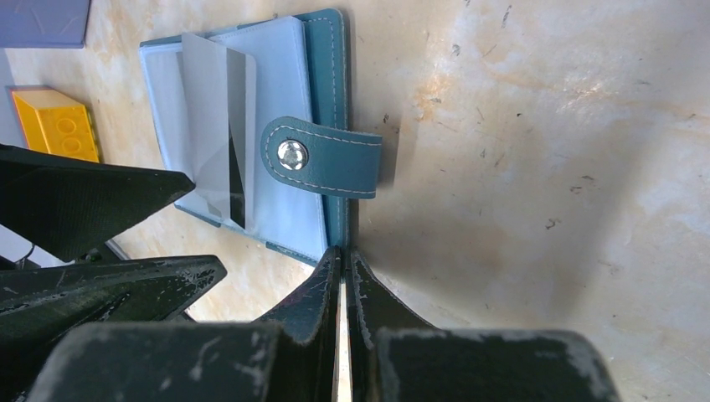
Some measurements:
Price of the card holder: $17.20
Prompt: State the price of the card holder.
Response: $17.20

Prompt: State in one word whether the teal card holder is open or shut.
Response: Open

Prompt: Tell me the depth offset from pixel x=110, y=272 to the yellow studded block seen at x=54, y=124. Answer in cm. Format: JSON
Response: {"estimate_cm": 16}

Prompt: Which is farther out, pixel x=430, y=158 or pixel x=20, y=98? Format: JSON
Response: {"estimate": "pixel x=20, y=98"}

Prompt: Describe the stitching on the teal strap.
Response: A line of pale, dashed stitching runs along the edge of the strap.

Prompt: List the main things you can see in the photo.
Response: A teal card holder with clear sleeves and a snap strap, a yellow studded block, part of a bluish-purple object, and black gripper fingers on a marked beige surface.

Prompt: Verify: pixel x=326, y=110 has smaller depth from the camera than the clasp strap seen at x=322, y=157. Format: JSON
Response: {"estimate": false}

